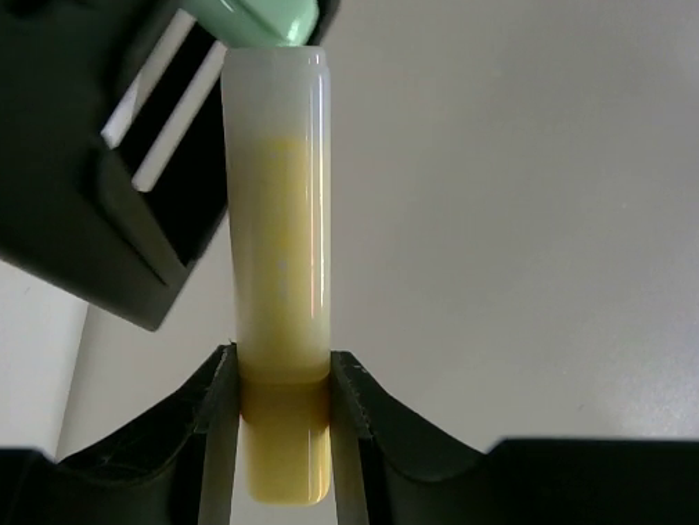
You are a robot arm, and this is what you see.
### Is the yellow highlighter @ 276,89 small enough across to fit a 10 millimetres opening?
[a] Yes
[b] No
b

### Please, the length of the yellow highlighter @ 276,89?
[a] 324 millimetres
[b] 190 millimetres
[c] 111 millimetres
c

